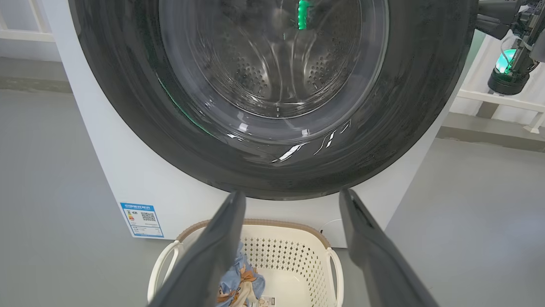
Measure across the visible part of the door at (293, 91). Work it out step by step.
Actual size ≈ 44.7 cm
Edges: (103, 91), (451, 91)
Size in pixels = 451 - 103 = 348 px
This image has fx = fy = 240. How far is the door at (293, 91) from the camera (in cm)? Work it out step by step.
Depth = focal length × actual size / size in pixels = 240 × 44.7 / 348 = 30.8 cm
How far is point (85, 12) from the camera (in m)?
0.259
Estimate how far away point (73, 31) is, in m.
0.285
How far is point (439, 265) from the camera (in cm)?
58.5
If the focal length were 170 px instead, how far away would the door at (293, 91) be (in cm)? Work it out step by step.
Depth = focal length × actual size / size in pixels = 170 × 44.7 / 348 = 21.8 cm
